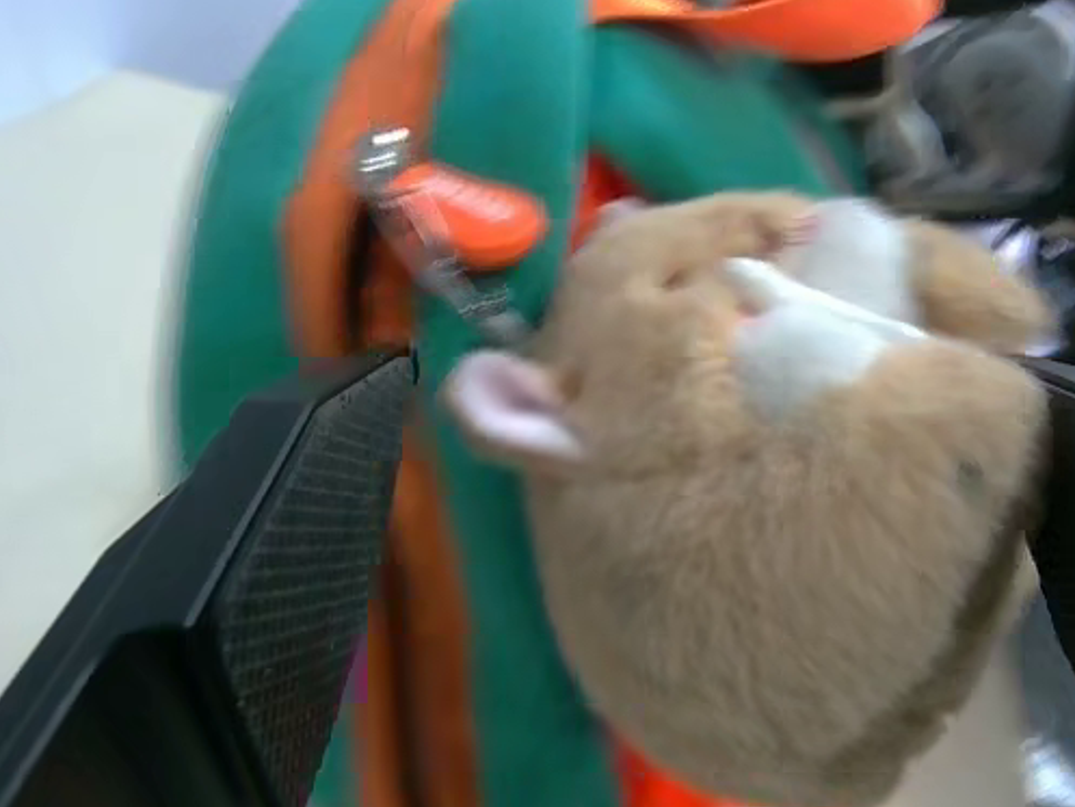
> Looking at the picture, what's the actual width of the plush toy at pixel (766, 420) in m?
0.072 m.
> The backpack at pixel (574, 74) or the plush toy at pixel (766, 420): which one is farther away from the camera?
The backpack.
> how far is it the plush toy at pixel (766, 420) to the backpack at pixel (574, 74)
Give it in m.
0.069 m.
